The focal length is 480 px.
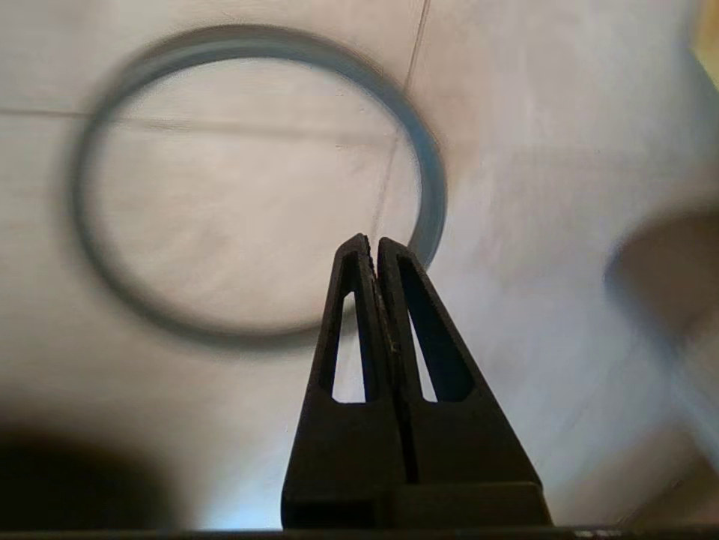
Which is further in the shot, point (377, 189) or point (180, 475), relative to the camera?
point (180, 475)

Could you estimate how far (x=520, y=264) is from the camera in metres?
0.40

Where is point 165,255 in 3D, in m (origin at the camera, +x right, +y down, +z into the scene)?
(-0.137, -0.010, 0.333)

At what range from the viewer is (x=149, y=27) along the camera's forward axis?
9.32 inches

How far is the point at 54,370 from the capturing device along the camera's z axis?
0.39 meters

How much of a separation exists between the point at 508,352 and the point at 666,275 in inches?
6.42

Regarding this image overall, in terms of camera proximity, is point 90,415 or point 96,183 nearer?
point 96,183

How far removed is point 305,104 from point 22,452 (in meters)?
0.42

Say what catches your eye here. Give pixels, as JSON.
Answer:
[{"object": "dark grey hoop", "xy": [253, 187]}]

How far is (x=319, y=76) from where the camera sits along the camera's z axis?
270 mm

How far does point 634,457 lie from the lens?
2.263ft

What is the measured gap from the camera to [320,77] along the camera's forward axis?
271mm

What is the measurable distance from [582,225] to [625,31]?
0.14 meters

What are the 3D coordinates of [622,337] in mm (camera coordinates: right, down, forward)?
(266, 69, 496)

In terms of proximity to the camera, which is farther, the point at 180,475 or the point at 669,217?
the point at 180,475

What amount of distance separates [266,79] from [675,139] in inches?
10.85

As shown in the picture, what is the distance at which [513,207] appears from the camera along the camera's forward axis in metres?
0.35

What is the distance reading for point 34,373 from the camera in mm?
386
